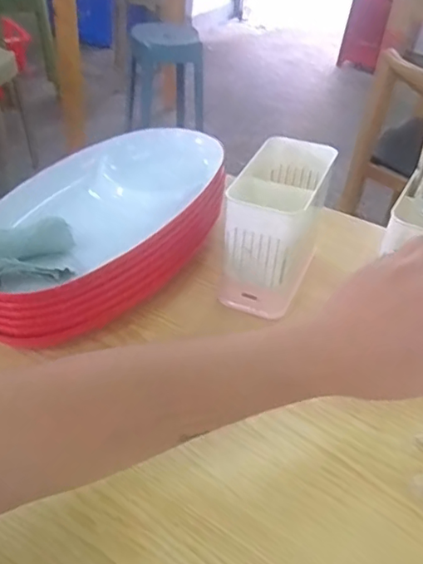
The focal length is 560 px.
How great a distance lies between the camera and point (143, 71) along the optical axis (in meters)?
2.360

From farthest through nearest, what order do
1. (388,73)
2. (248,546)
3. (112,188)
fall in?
(388,73)
(112,188)
(248,546)

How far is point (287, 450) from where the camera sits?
460 mm

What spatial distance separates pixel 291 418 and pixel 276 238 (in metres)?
0.164

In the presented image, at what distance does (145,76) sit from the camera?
2.380 m

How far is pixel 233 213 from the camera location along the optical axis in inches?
20.45

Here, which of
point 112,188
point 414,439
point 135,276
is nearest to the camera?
point 414,439

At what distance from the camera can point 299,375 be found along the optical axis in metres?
0.365

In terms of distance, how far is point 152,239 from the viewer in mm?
534

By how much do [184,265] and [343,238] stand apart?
10.05 inches

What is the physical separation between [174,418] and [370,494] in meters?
0.186

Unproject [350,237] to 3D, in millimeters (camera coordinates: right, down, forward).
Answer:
(182, -58, 760)

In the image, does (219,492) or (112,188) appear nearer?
(219,492)

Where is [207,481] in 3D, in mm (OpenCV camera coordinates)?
(-3, 158, 428)

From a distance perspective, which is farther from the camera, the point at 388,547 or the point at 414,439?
the point at 414,439

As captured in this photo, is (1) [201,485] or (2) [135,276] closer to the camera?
(1) [201,485]

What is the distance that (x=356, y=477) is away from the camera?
444 mm

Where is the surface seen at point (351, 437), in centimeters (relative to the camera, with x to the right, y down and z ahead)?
(11.8, 13.2, 47.2)

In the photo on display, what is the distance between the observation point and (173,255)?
583mm

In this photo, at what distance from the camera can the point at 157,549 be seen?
0.378 m

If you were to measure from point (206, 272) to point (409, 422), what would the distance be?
27.8 cm

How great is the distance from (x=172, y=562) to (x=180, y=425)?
0.351 ft

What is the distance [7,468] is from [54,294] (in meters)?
0.192
